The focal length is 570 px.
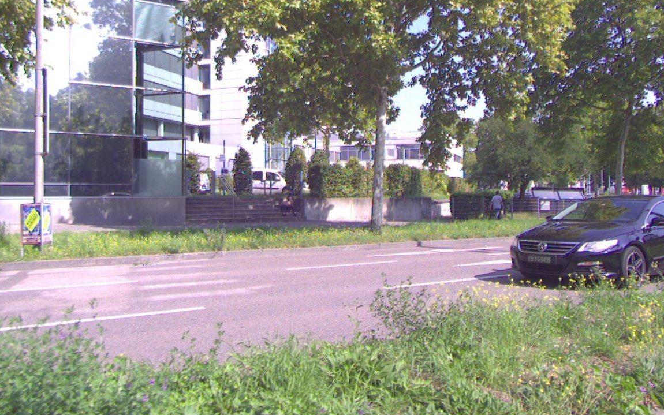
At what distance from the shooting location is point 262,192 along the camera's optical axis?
95.4ft

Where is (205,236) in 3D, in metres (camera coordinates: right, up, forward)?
(-3.12, -0.70, 13.82)

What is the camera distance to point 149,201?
23.6m

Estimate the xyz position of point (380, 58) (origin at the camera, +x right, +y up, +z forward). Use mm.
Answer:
(1461, 4460, 17625)

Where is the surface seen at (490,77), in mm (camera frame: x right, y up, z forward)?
(5672, 4536, 20880)

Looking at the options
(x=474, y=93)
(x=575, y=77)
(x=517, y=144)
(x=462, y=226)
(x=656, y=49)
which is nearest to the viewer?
(x=462, y=226)

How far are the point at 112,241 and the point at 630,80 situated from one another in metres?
22.3

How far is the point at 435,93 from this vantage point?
23.0 m

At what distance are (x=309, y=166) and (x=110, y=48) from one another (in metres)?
12.8

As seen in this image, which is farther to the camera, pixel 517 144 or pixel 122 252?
pixel 517 144

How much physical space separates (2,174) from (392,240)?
1463 cm

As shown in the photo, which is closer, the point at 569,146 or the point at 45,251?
the point at 45,251

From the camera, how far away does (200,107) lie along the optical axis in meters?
70.1

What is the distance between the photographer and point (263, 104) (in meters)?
20.1

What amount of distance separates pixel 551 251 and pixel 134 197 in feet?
59.6

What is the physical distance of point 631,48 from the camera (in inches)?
974

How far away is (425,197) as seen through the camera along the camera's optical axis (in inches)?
1304

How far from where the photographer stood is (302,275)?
9680mm

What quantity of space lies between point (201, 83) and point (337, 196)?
45.8m

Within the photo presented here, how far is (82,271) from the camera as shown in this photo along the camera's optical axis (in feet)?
33.1

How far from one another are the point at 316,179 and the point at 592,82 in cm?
1335

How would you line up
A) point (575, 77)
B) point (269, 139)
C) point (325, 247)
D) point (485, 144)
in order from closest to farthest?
point (325, 247)
point (575, 77)
point (269, 139)
point (485, 144)
